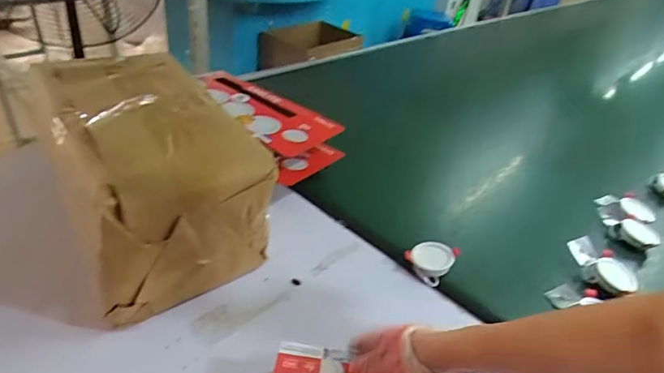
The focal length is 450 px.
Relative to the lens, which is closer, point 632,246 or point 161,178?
point 161,178

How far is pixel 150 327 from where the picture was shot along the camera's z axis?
2.076 feet

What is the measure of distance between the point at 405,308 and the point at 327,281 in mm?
137

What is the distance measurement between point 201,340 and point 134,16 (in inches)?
79.44

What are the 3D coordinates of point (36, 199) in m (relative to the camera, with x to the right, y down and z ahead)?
(-0.542, 0.025, 0.835)

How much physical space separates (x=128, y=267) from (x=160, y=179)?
12.0cm

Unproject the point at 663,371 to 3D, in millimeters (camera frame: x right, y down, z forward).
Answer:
(285, 160, 389)

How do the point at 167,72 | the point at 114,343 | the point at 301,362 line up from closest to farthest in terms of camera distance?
1. the point at 301,362
2. the point at 114,343
3. the point at 167,72

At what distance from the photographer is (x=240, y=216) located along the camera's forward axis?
663mm

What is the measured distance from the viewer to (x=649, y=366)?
0.394 m

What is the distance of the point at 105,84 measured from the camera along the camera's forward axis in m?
0.784

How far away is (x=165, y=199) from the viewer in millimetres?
588

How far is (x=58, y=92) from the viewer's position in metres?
0.777

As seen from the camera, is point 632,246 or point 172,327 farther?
point 632,246

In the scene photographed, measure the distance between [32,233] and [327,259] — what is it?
1.752 ft

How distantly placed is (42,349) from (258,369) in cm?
27.9

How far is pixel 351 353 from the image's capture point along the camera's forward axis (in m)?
0.584

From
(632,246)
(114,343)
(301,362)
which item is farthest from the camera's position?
(632,246)

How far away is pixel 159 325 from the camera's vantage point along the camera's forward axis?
0.636m

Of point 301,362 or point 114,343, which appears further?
point 114,343

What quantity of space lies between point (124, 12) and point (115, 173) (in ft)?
6.392

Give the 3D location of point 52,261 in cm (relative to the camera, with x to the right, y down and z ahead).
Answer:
(-50.8, 13.6, 82.8)

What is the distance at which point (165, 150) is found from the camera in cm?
64.7
